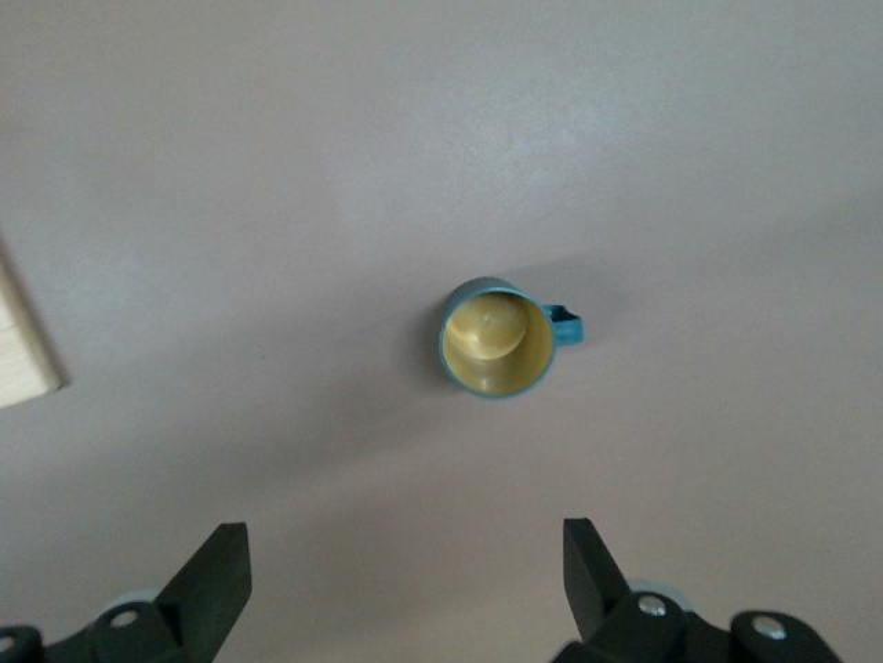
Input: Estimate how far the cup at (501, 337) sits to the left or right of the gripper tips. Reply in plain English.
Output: To line the gripper up with the cup at (501, 337), it needs to move 6.4 centimeters to the right.
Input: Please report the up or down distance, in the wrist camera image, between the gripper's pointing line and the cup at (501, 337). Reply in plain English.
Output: In the wrist view, the vertical jog that puts the tool tip in line with the cup at (501, 337) is 2.0 centimeters up.
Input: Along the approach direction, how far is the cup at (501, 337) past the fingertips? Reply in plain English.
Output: Depth-wise, along the approach, the cup at (501, 337) lies in front of the fingers by 31.7 centimeters.
